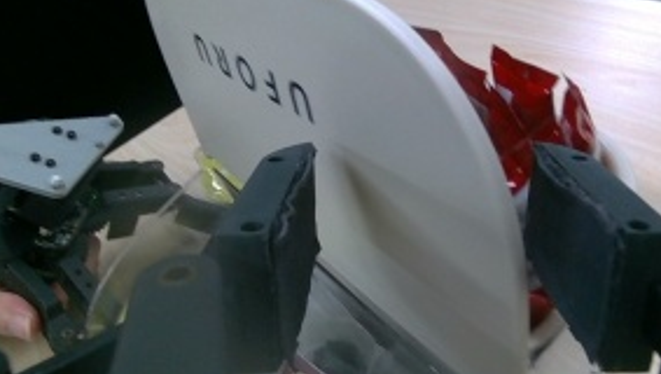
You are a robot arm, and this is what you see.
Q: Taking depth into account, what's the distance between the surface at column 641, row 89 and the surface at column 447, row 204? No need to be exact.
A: 316 mm
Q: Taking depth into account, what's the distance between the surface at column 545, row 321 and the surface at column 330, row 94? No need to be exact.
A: 64 mm
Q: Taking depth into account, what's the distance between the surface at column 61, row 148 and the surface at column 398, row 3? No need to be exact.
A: 394 mm
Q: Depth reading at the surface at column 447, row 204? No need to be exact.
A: 88 mm
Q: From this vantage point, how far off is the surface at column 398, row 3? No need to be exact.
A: 547 mm
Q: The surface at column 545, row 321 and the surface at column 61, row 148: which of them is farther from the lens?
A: The surface at column 61, row 148
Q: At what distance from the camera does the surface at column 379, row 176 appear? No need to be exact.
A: 103 mm
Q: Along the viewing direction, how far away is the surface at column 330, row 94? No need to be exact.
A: 103 mm
